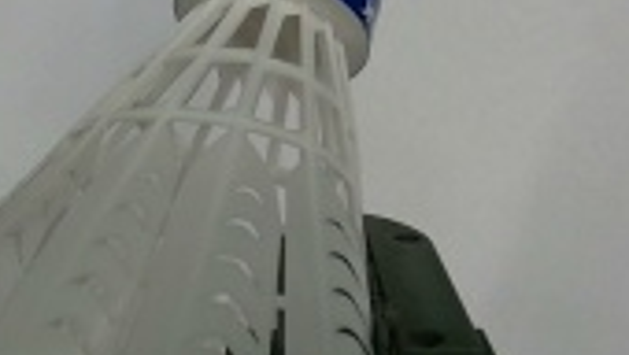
Prompt: Which one is closer to the lens, point 590,179 or point 157,223, in this image?
[a] point 590,179
[b] point 157,223
Response: [b] point 157,223

Prompt: Does the camera see point 397,64 from a shorter distance than point 186,212?
[a] No
[b] Yes
Response: [a] No

Prompt: Let me know the depth of point 223,319.
[a] 79 millimetres
[b] 140 millimetres
Response: [a] 79 millimetres

Prompt: Check if point 482,112 is closer to camera than point 153,297.
[a] No
[b] Yes
Response: [a] No

Prompt: Could you tell me how far apart point 482,112 and point 397,64 really are?
[a] 56 millimetres
[b] 93 millimetres
[c] 34 millimetres
[d] 21 millimetres
Response: [c] 34 millimetres

Prompt: How far is point 157,223 from point 223,319 in mm?
Response: 13 millimetres

